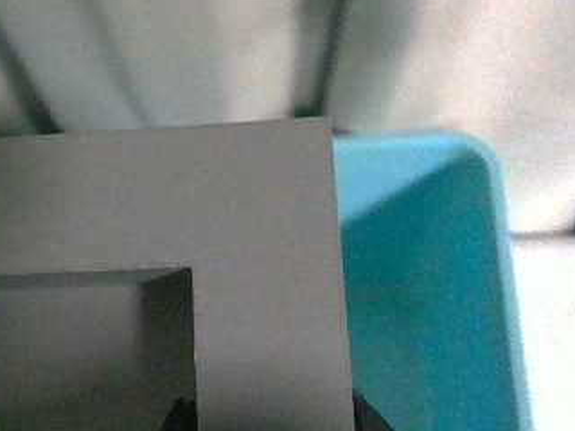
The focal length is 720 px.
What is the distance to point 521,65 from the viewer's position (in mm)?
194

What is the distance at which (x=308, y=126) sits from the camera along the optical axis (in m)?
0.098

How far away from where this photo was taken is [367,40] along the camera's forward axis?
0.181 metres

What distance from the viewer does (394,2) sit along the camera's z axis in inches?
6.46

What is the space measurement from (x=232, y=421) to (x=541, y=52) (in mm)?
138

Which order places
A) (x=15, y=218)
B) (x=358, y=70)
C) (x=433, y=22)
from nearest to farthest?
(x=15, y=218), (x=433, y=22), (x=358, y=70)

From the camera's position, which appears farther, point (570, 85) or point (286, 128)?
point (570, 85)

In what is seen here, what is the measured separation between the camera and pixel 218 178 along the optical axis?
0.313 ft

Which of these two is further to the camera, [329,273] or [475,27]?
[475,27]

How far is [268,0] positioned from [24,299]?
0.098 meters

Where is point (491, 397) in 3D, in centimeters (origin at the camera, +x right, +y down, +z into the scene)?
(5.5, 5.0, 20.1)

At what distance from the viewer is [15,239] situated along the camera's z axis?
9.1 cm

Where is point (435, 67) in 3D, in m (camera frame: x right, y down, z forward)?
(0.037, -0.037, 0.190)

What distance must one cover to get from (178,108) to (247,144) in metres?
0.116

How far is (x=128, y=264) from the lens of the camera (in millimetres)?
92

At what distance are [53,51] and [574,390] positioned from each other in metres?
0.228

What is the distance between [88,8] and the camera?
16.7 centimetres
